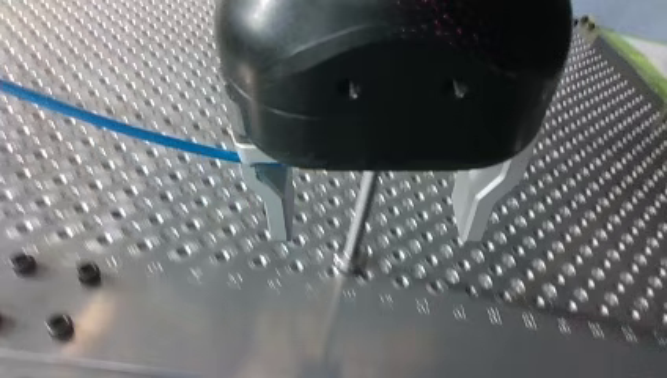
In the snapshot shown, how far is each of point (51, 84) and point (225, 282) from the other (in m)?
0.23

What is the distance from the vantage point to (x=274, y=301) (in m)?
0.24

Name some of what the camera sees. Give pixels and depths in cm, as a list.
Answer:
- table (551,158): 41.1 cm
- thin post (357,213): 24.7 cm

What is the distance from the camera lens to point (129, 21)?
1.515 ft

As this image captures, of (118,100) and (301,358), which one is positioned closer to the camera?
(301,358)

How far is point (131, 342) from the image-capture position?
0.21 m

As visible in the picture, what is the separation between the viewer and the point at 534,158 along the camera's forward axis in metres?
0.41

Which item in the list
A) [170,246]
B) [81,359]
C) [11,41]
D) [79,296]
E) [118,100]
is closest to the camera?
[81,359]

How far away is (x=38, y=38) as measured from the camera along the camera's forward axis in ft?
1.32

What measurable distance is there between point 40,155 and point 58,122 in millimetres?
39

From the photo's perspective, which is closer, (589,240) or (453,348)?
(453,348)

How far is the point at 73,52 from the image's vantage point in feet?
1.29

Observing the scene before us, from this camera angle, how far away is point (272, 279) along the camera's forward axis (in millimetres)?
252

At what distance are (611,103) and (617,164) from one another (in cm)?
14.6

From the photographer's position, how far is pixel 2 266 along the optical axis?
0.23 m

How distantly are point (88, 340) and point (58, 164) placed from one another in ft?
0.43

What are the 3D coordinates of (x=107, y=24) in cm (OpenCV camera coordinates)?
(-21.3, -16.3, 44.7)

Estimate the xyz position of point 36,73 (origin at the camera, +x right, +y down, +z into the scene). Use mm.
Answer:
(-226, -95, 361)
